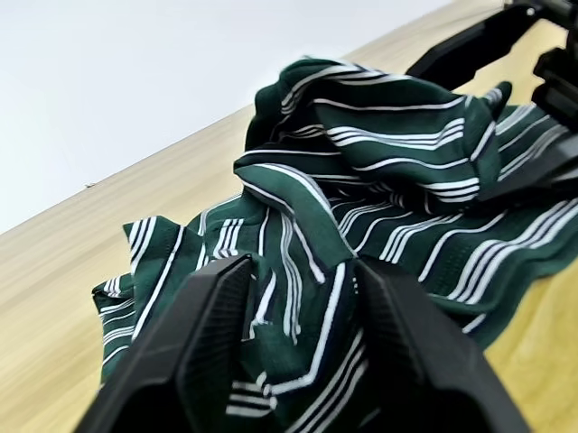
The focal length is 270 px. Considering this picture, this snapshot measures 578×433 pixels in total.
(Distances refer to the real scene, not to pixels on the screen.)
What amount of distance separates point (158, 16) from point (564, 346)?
2.388ft

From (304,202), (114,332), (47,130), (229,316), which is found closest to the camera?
(229,316)

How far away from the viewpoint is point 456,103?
0.13m

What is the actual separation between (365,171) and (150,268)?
118mm

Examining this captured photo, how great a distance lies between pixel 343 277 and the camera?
83 mm

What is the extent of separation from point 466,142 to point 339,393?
0.12 metres

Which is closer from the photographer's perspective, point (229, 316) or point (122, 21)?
point (229, 316)

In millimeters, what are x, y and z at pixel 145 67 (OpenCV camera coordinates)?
(-296, -336, 548)

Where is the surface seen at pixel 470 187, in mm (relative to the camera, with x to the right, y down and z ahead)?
(78, -21, 120)

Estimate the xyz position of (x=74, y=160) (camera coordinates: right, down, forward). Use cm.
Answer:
(-42.7, -14.5, 53.3)

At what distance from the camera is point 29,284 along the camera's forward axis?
0.27 m

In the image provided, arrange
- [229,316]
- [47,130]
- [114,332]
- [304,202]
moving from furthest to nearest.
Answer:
1. [47,130]
2. [114,332]
3. [304,202]
4. [229,316]

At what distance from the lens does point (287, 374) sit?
7.9 centimetres

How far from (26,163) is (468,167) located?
0.69 meters

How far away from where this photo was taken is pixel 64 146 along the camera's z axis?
1.703 ft

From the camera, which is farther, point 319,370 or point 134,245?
point 134,245

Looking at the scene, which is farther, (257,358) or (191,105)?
(191,105)

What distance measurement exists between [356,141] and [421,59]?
77 mm

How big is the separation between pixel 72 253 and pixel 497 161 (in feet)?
1.27

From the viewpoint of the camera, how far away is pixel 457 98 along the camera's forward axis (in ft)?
0.43

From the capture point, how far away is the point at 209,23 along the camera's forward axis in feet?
1.91

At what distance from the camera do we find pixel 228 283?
0.07 metres

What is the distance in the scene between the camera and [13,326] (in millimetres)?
218
